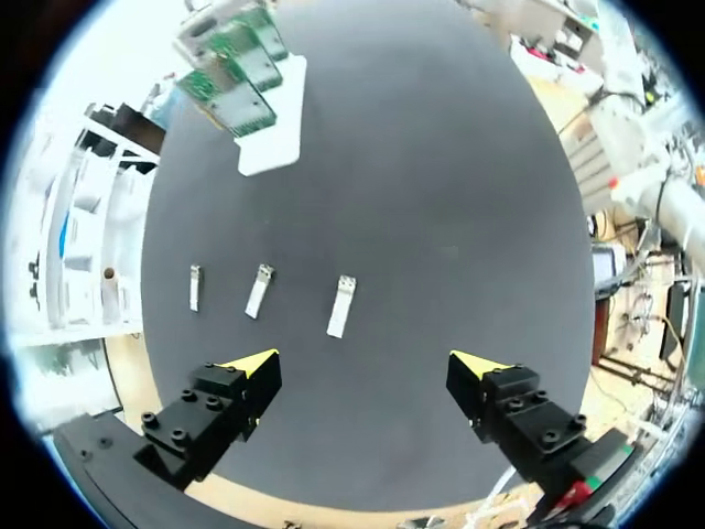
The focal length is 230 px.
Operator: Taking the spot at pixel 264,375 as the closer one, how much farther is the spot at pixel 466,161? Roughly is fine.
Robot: 122 mm.
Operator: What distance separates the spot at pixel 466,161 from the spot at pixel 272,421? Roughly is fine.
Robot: 369 mm.
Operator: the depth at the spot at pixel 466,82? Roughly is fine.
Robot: 219 mm.
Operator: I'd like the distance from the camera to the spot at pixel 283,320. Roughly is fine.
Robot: 224 mm.
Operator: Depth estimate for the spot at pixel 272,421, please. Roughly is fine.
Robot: 217 mm.
